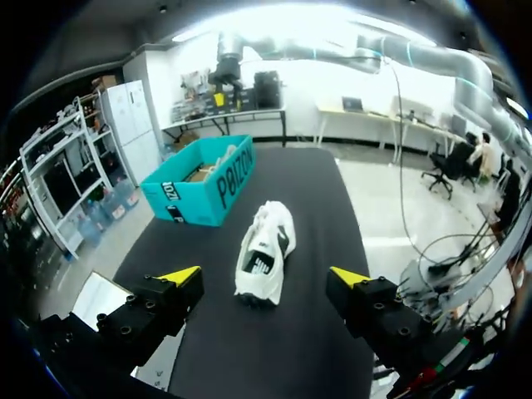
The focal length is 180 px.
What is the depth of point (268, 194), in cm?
61.1
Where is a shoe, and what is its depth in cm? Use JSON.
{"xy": [268, 241], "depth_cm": 35.5}
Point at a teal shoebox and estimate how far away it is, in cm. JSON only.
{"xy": [179, 199], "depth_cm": 46.4}
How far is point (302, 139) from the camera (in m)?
3.029
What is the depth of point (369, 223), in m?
1.469
